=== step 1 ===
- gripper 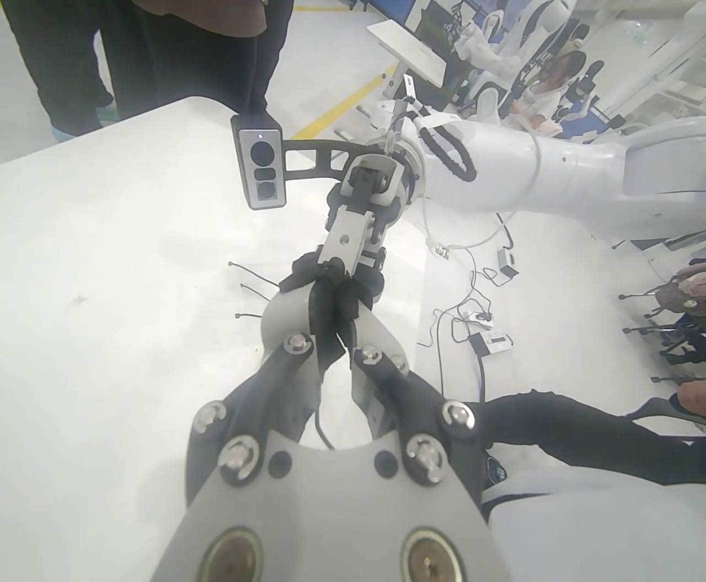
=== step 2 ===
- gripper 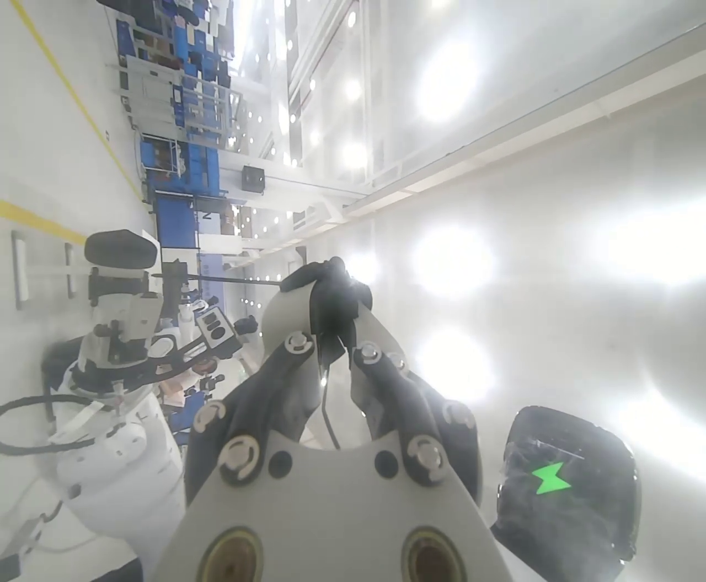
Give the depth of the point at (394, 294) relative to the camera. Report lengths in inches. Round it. about 203 inches
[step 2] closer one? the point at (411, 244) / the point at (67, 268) the point at (67, 268)
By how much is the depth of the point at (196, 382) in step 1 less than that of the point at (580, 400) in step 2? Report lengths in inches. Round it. 110 inches
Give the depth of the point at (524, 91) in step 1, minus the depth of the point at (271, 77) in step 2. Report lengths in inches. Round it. -159 inches
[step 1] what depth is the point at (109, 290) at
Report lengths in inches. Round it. about 11 inches
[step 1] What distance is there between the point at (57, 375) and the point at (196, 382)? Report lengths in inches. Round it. about 5 inches
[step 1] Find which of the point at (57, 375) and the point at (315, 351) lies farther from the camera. the point at (57, 375)
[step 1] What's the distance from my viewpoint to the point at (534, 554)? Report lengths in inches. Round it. about 9 inches
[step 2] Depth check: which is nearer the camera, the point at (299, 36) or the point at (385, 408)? the point at (385, 408)
